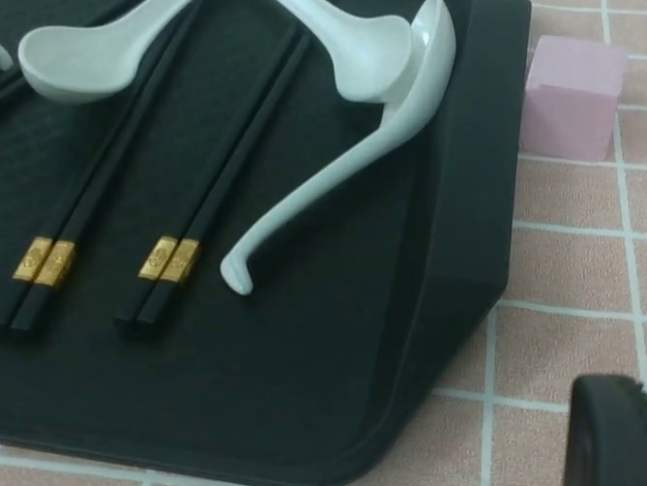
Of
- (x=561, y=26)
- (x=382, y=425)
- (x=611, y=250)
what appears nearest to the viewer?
(x=382, y=425)

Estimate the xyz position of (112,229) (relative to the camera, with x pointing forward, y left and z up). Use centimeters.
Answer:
(36.2, 8.7, 0.5)

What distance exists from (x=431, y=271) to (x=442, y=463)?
0.063 metres

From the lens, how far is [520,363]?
318mm

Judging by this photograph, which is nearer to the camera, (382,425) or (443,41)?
(382,425)

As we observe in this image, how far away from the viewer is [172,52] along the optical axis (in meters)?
0.449

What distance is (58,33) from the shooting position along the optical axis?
16.68 inches

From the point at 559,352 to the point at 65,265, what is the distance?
0.630 feet

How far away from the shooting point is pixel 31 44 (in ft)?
1.348

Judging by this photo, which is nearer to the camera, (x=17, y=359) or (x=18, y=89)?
(x=17, y=359)

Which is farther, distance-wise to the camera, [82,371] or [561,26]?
[561,26]

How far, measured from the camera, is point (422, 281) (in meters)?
0.300

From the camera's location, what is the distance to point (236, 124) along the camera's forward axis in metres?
0.404

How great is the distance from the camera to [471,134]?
1.139 feet

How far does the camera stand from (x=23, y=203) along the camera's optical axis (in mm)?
376

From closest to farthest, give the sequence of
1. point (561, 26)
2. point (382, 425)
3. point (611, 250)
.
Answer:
point (382, 425)
point (611, 250)
point (561, 26)

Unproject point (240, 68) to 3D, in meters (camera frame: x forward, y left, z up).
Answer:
(0.439, 0.042, 0.088)

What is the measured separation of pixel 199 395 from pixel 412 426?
0.074 metres

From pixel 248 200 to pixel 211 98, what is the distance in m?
0.073

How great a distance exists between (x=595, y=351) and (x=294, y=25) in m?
0.237

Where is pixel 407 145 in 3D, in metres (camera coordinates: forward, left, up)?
(0.389, -0.038, 0.043)

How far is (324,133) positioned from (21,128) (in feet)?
0.467

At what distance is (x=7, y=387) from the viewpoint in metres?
0.309
